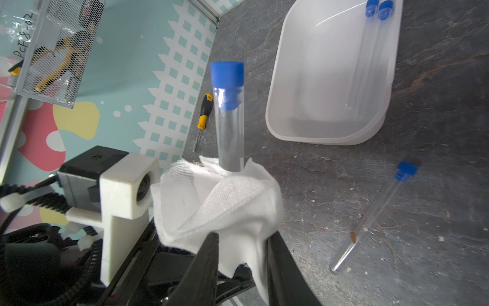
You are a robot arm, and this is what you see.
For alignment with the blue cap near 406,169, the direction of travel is right.
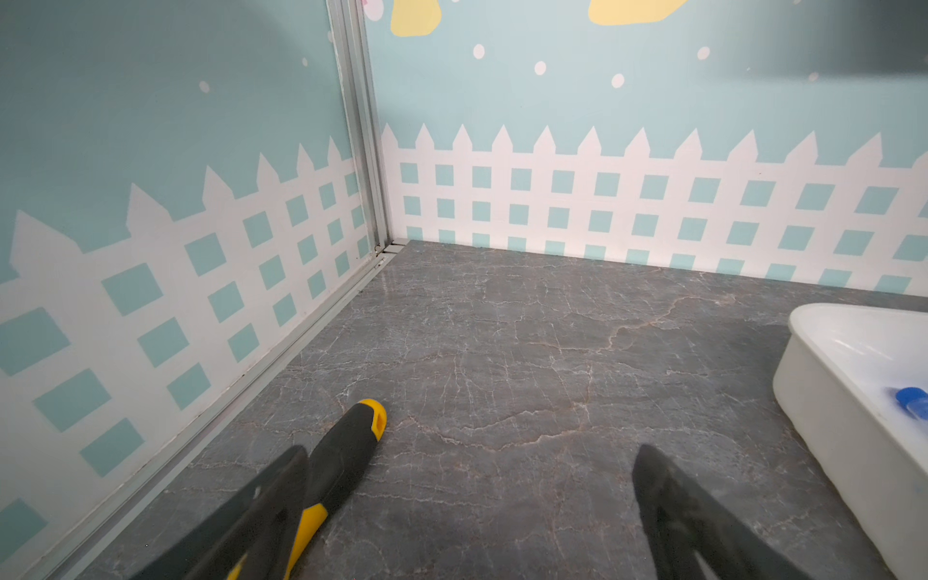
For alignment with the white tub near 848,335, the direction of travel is right.
